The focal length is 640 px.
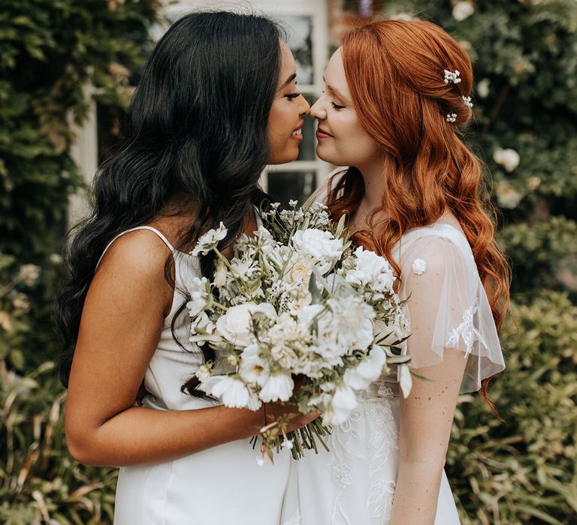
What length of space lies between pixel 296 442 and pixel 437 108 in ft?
3.88

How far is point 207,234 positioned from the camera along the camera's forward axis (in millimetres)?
1612

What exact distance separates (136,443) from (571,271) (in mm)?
3877

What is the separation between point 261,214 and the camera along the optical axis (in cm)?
206

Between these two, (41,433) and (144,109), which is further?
(41,433)

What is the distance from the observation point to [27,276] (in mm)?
3625

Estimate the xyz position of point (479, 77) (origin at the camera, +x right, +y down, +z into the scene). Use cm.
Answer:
(134, -130, 448)

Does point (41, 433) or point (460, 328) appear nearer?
point (460, 328)

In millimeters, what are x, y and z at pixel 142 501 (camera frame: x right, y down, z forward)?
(-417, 683, 1827)

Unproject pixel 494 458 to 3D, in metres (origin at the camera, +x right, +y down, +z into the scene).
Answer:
(1.16, 1.10, 3.60)

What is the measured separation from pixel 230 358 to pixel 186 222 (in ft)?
1.65

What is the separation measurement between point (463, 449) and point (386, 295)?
2.15m

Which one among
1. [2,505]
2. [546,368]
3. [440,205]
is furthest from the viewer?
[546,368]

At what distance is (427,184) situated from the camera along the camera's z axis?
6.86ft

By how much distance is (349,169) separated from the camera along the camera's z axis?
2.57 m

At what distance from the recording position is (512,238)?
4418 millimetres

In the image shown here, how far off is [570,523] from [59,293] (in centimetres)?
297

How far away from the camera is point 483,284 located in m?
2.17

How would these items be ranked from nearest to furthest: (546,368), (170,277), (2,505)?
(170,277) → (2,505) → (546,368)

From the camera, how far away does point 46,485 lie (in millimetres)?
3072

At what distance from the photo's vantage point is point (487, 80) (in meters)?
4.38

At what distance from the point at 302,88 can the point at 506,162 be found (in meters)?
1.59

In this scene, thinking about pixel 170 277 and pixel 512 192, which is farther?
pixel 512 192
